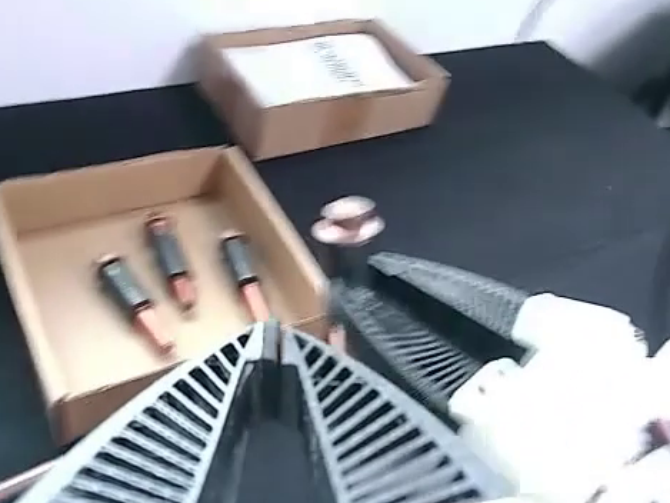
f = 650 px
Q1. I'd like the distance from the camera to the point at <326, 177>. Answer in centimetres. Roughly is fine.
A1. 50 centimetres.

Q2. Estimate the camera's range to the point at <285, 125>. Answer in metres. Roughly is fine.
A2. 0.48 metres.

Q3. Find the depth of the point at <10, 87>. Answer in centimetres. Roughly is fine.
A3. 47 centimetres.

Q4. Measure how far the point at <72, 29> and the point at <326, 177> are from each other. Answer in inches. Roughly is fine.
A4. 8 inches.

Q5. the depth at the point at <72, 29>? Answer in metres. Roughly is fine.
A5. 0.47 metres.

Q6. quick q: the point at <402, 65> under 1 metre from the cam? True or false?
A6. True.

